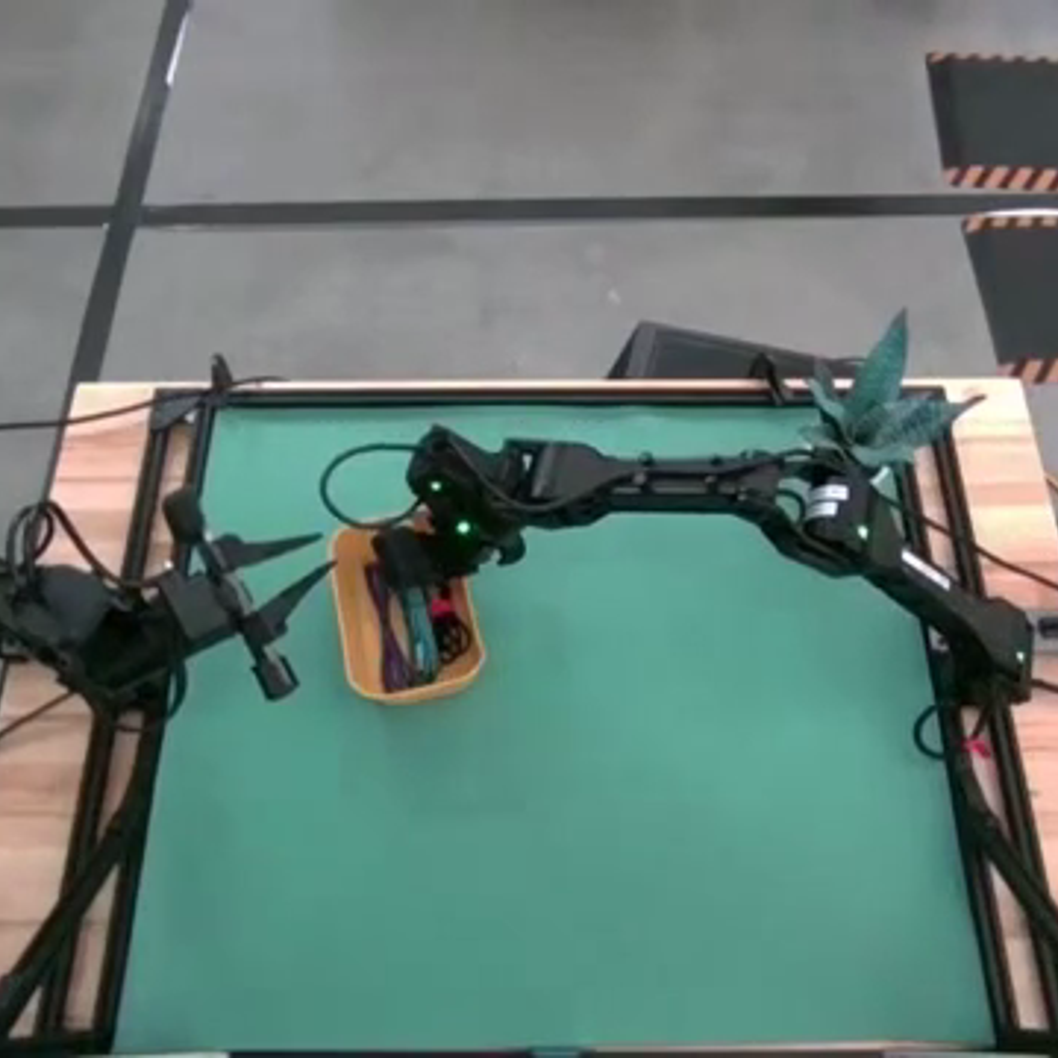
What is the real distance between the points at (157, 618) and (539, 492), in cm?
33.2
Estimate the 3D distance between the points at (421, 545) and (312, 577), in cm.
16.3
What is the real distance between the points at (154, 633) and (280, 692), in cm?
10.9
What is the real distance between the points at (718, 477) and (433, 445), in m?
0.260
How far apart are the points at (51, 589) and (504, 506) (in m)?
0.369
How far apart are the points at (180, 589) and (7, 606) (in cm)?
18.2
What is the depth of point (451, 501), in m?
0.927
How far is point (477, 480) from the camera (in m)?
0.855
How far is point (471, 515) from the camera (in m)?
0.908
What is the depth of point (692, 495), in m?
0.785
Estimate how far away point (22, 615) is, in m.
0.675
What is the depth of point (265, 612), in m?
0.749
